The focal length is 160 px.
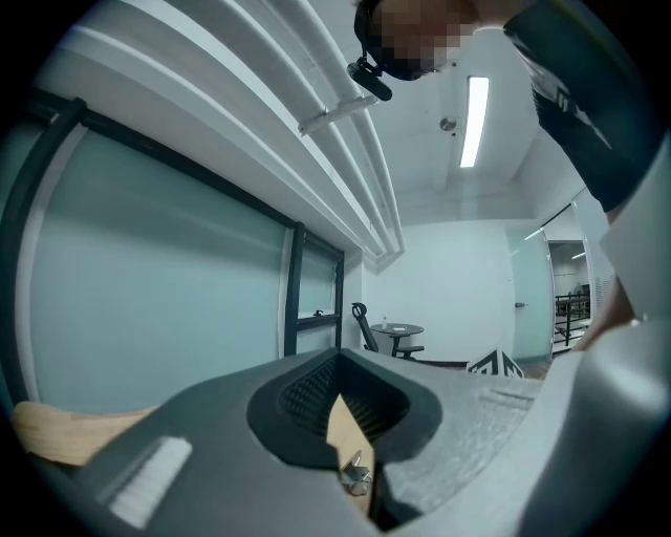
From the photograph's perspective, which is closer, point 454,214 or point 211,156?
point 211,156

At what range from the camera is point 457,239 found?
2312mm

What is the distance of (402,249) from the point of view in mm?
2525

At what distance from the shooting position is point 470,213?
227.0 cm

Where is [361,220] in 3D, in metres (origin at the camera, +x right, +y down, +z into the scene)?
(0.261, -0.536, 1.699)

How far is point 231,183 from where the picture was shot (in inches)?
30.47

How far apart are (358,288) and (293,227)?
108.5cm

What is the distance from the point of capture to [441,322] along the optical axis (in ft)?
7.213

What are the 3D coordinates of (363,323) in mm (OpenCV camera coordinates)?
(239, 508, 1422)

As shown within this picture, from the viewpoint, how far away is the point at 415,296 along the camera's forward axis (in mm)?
2458

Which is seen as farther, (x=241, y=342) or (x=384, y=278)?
(x=384, y=278)

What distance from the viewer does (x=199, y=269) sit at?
0.694 metres

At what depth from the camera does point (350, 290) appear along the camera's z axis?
198.0 cm

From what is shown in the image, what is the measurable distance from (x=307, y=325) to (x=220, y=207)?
117.3 centimetres

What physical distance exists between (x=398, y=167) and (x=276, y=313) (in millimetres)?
2773

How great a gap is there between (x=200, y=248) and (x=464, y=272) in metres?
3.184

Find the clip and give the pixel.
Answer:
[354, 477]

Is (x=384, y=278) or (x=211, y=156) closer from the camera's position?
(x=211, y=156)
